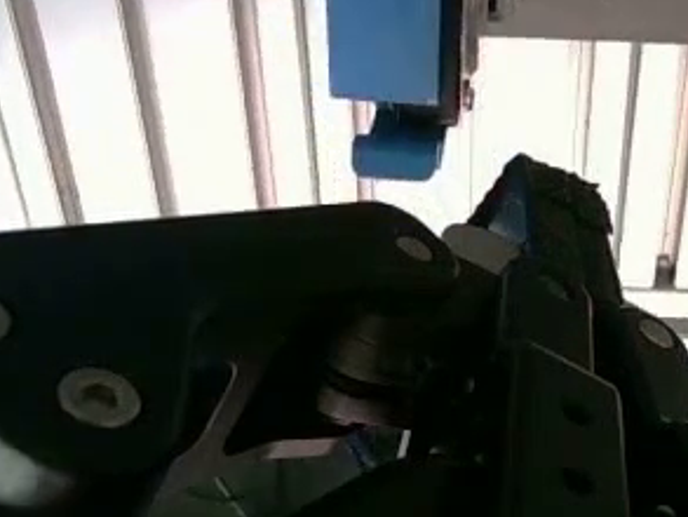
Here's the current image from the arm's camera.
Query: Please compare the point at (515,431) and the point at (238,43) and say which is nearer to the camera.
Result: point at (515,431)
Query: Please compare the point at (405,391) and the point at (15,189) and say which is nearer to the camera.
Result: point at (405,391)
Query: Please compare the point at (104,215) and the point at (498,229) and say which is nearer to the camera.
Result: point at (498,229)
Query: What depth does the camera see the point at (421,497) at? Give it in centimetres. Just the number.
Result: 8.3
